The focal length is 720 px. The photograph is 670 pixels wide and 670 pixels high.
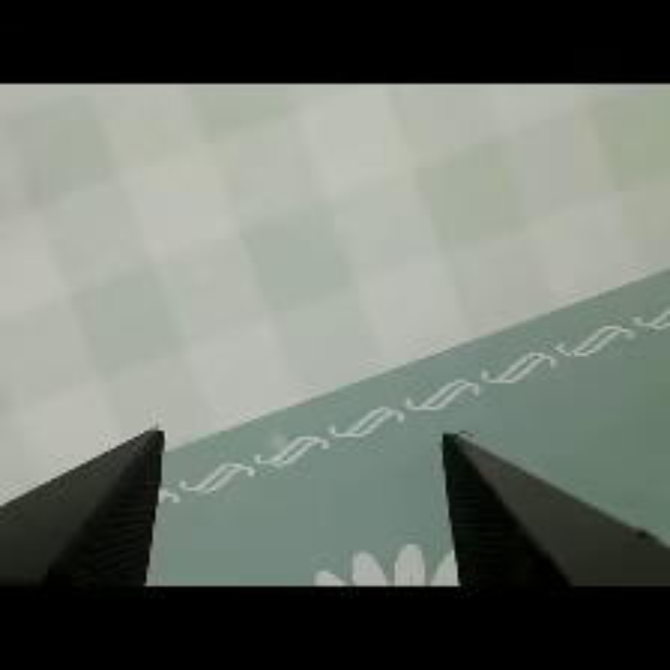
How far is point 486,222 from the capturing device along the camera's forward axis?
30.0 cm

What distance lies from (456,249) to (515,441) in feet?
0.281

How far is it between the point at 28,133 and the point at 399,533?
0.228 m

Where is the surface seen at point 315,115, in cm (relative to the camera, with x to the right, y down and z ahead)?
(0.1, -9.5, 29.5)

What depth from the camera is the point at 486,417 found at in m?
0.306

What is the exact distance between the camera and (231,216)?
11.72 inches

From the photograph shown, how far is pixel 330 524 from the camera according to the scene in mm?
307

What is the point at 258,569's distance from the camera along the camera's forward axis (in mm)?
308

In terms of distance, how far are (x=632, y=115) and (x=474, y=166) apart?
0.069 meters

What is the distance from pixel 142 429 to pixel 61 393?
0.121ft

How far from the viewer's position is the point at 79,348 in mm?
300

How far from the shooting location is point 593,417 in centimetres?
30.7

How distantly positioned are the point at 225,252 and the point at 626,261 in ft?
0.553

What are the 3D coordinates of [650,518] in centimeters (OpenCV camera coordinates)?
(14.7, 7.5, 31.1)

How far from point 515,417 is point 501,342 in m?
0.033

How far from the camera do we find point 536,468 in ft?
1.010

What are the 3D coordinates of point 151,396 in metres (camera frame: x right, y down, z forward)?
(-0.068, 0.021, 0.302)

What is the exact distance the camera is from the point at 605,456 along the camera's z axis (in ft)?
1.012
